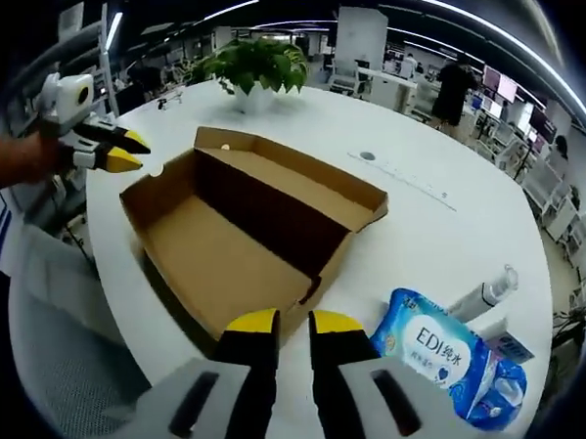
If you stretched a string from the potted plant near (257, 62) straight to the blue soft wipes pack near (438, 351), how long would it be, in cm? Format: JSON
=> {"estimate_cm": 77.1}
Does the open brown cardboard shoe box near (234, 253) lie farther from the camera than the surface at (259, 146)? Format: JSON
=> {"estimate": false}
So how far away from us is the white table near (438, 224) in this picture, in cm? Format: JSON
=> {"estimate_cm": 32.3}
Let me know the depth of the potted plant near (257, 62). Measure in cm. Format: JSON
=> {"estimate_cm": 49.7}
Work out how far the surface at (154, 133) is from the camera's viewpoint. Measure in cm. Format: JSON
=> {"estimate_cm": 60.7}
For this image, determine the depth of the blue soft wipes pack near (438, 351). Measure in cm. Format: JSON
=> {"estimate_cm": 14.4}
